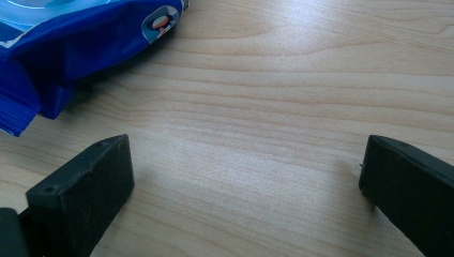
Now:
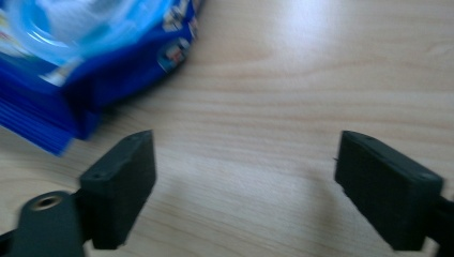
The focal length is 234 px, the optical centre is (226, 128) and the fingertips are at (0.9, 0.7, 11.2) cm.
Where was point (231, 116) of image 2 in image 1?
[224, 96]
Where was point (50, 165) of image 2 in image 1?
[16, 147]
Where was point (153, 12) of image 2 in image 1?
out of view
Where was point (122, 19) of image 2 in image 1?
out of view
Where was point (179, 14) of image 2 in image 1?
out of view
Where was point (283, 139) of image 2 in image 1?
[281, 124]
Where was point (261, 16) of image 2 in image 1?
out of view
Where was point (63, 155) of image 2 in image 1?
[30, 137]
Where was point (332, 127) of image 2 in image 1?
[336, 112]
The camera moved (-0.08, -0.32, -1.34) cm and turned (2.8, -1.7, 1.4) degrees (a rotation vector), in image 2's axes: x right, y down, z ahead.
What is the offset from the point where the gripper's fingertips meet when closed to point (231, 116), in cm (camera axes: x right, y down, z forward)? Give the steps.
Same point in image 1: (224, 96)
Lens distortion: small
Without the rotation = (224, 96) rotated by (-2.8, 1.7, -1.4) degrees = (230, 108)
Parallax in y = 108 - 116 = -8 px, too small to triangulate
Estimated depth ≈ 13.0 cm
Right of the camera = (x - centre x) · depth / focal length = (231 - 226) · 13.0 / 234 = 0.3 cm
Down from the camera = (y - centre y) · depth / focal length = (116 - 128) · 13.0 / 234 = -0.7 cm
Offset = (right, down, depth) - fingertips = (0.3, -0.7, 13.0) - (0.9, 0.7, 11.2) = (-0.6, -1.4, 1.8) cm
Is that point where the fingertips would close? no
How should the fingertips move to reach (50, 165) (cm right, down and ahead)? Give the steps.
Same point in image 1: (16, 147)
Lens distortion: small
Without the rotation = (16, 147) rotated by (-2.8, 1.7, -1.4) degrees = (28, 163)
Parallax in x = 28 - 50 = -22 px
Pixels from centre = 28 - 226 = -198 px
Depth = (focal length · move right - pixels from centre · move ahead) / parallax = (234 · (-0.08) - (-198) · (-1.34)) / (-22) = (-18.72 - 265.32) / (-22) = -284.04 / (-22) = 12.9 cm
Right of the camera = (x - centre x) · depth / focal length = (50 - 226) · 12.9 / 234 = -9.7 cm
Down from the camera = (y - centre y) · depth / focal length = (165 - 128) · 12.9 / 234 = 2.0 cm
Offset = (right, down, depth) - fingertips = (-9.7, 2.0, 12.9) - (0.9, 0.7, 11.2) = (-10.6, 1.3, 1.7) cm
Is that point where the fingertips would close? no
